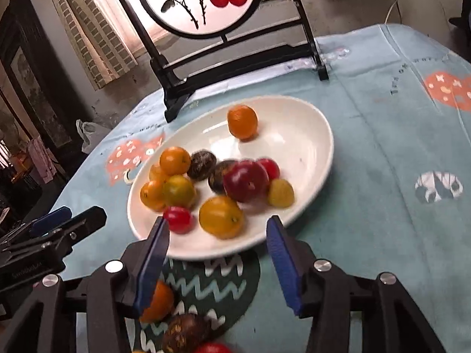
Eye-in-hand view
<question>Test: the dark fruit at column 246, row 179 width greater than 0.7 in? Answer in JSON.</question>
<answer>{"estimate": true}</answer>
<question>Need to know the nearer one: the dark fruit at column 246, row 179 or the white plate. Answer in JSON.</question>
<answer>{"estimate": "dark fruit"}</answer>
